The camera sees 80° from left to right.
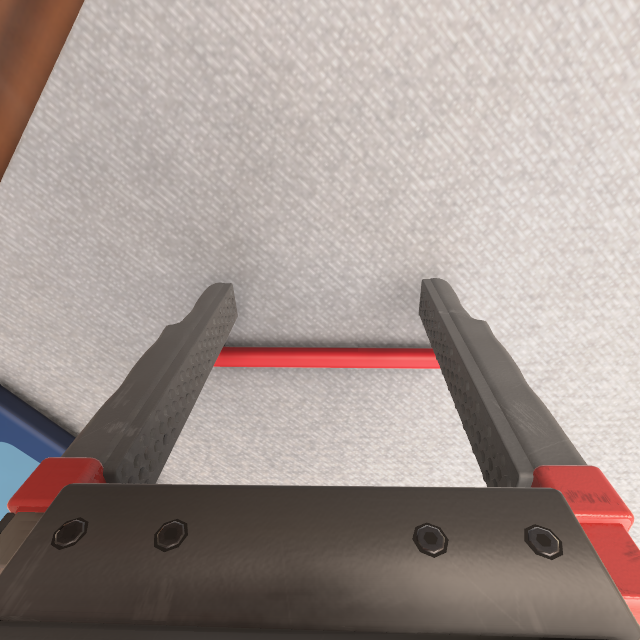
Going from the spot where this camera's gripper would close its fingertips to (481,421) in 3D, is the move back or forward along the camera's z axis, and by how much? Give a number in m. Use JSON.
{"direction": "back", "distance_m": 0.075}

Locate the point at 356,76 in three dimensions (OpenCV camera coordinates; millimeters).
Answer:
(14, -92, 144)

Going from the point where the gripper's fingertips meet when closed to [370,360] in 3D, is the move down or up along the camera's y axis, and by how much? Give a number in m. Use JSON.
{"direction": "down", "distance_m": 0.030}

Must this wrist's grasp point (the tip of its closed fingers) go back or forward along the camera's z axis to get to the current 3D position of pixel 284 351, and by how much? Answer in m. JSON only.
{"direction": "forward", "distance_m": 0.030}

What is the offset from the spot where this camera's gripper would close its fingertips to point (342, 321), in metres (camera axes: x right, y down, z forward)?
(0.009, 0.010, 0.028)

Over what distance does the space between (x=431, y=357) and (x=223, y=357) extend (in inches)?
4.21

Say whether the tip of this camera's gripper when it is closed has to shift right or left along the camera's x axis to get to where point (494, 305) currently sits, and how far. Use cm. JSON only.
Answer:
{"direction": "right", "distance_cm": 8.3}

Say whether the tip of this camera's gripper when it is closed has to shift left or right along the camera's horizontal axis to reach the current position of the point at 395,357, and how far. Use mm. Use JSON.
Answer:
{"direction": "right", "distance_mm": 36}

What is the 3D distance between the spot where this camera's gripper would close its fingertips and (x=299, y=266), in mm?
25

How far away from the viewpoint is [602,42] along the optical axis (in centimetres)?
13.6

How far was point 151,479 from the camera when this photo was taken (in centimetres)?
9.4

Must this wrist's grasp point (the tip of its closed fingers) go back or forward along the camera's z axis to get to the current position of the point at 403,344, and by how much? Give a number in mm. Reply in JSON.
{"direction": "forward", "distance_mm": 34}

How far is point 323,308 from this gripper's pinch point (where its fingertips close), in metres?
0.03

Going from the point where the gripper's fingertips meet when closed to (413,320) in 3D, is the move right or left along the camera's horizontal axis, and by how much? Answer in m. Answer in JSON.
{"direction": "right", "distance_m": 0.045}

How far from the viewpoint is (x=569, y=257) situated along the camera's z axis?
0.17 metres

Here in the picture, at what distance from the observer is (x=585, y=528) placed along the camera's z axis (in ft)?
0.21

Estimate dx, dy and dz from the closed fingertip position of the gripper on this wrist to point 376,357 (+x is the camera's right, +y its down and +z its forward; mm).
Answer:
(26, 29, 27)

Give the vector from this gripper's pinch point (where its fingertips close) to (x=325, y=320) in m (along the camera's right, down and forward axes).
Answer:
(0.000, 0.010, 0.028)
